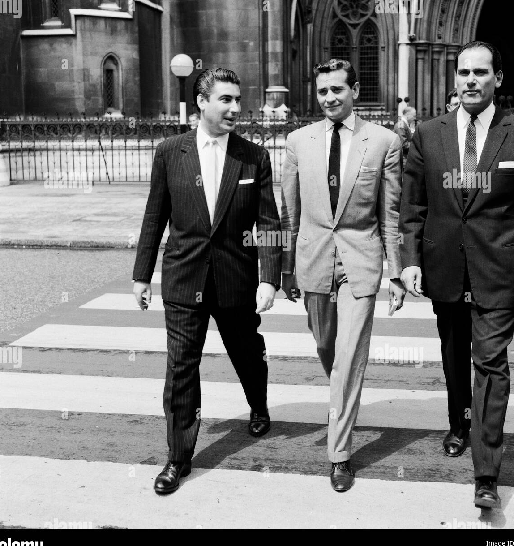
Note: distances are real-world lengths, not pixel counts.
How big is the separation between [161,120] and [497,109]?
1884 centimetres

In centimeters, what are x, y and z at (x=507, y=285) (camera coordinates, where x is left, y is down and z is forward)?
(-116, 6, 390)

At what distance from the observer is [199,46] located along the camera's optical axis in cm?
2304

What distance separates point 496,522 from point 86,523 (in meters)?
1.74

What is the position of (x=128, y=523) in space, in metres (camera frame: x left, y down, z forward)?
(0.54, 1.06, 3.59)

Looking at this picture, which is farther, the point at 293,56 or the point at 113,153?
the point at 293,56

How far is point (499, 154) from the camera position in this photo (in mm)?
3899

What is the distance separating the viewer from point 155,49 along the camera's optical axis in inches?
908

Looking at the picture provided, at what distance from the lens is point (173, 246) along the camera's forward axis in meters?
4.21

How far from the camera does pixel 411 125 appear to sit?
12.2 metres

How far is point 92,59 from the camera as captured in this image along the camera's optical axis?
21377 millimetres

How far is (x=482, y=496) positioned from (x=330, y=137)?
1.85 m

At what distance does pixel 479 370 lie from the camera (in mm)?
3855

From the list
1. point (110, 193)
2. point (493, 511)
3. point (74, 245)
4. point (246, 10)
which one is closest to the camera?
point (493, 511)

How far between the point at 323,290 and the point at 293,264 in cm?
30

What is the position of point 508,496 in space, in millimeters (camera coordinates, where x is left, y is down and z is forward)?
(-1142, 1013, 3833)

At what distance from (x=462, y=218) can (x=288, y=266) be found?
3.03 ft

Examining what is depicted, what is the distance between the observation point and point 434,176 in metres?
4.08

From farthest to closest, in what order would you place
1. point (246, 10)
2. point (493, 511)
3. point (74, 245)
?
point (246, 10) → point (74, 245) → point (493, 511)

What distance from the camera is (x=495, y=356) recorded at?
379 cm

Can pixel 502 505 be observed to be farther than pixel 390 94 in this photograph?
No

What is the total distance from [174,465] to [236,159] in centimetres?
151

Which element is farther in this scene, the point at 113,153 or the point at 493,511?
the point at 113,153
